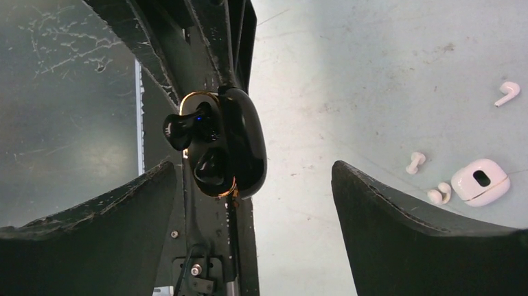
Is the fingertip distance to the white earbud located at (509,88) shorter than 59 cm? yes
